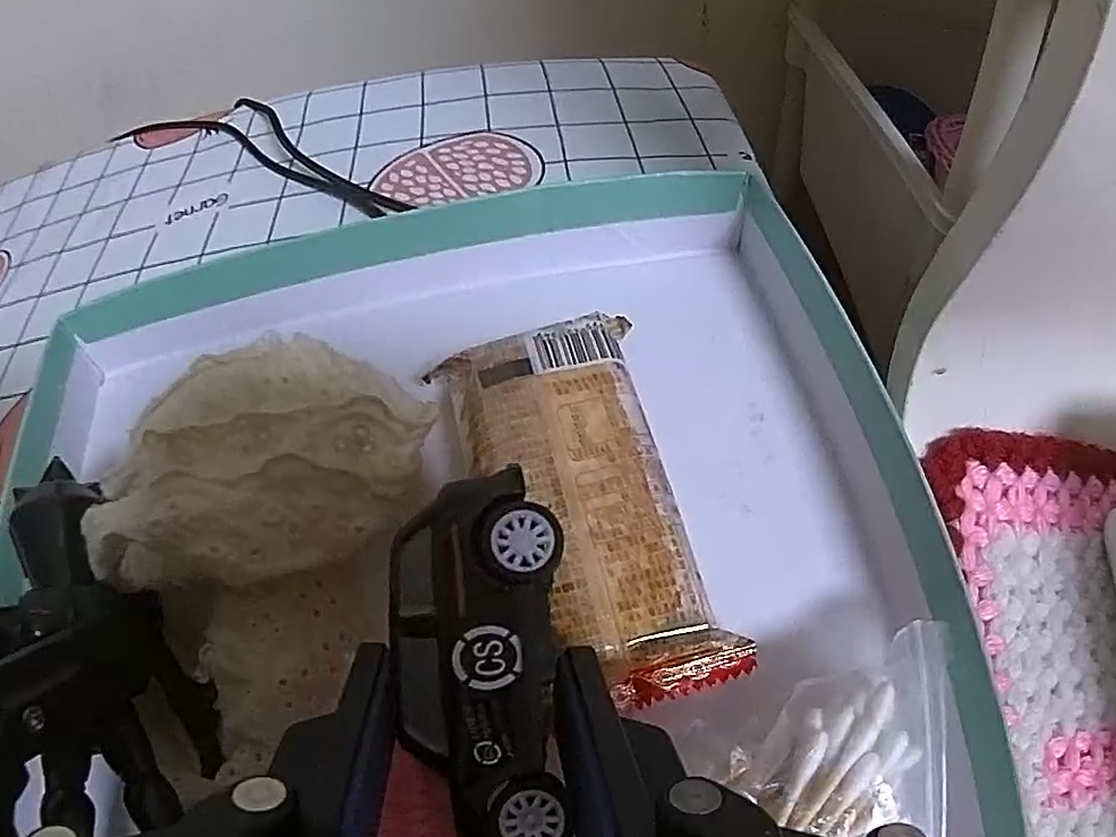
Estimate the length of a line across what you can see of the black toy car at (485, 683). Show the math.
True span ≈ 2.4 cm
Edges: (400, 686), (553, 681)
Span in the image = √((553 − 400)² + (686 − 681)²) = 153 px
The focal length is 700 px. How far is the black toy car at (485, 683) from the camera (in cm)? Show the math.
Depth = focal length × true span / span in the image = 700 × 2.4 / 153 = 11.0 cm
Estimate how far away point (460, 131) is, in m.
0.274
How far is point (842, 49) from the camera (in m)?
0.308
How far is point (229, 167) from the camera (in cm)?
28.9
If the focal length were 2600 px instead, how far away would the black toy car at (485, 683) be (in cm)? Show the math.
Depth = focal length × true span / span in the image = 2600 × 2.4 / 153 = 40.8 cm
